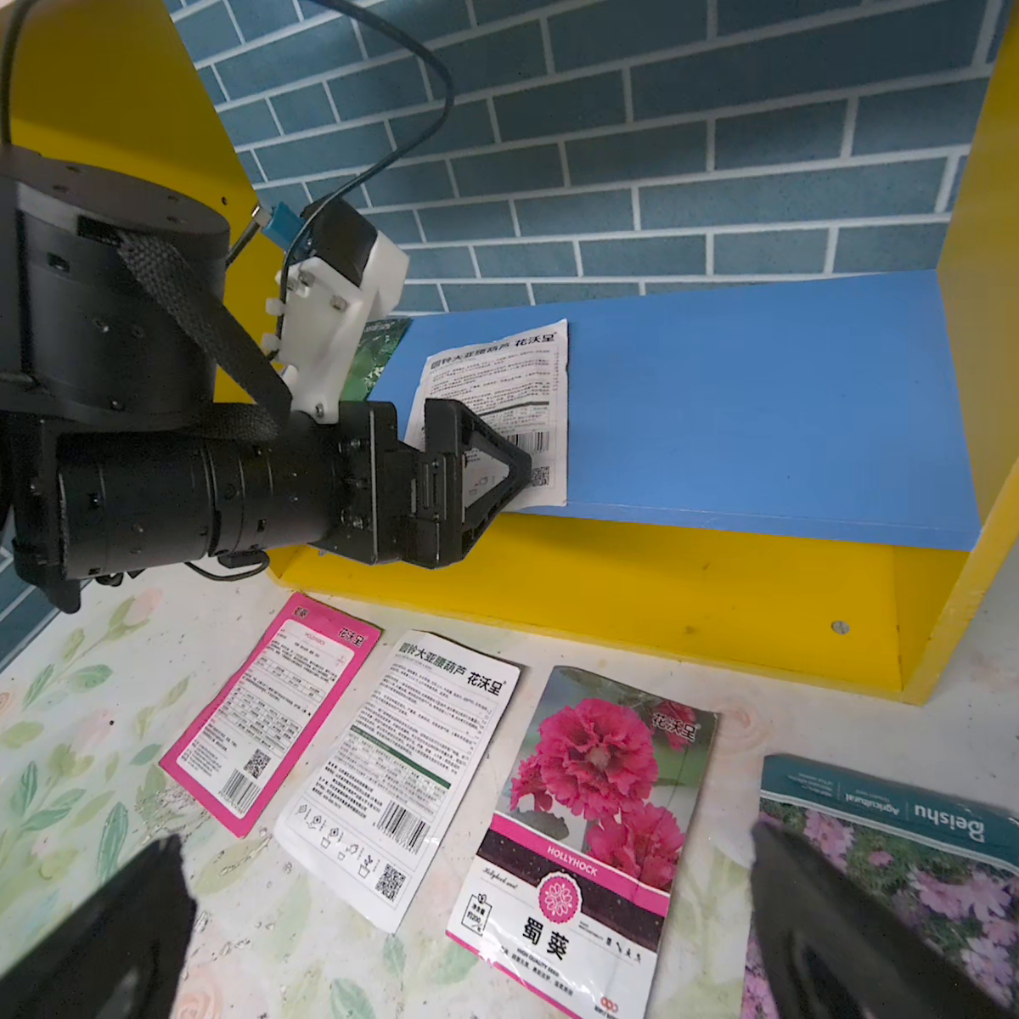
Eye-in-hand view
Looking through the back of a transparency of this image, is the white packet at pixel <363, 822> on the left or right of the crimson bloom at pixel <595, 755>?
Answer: right
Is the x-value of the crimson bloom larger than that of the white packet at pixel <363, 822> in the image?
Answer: yes
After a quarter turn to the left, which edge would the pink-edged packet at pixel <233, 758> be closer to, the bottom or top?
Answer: bottom
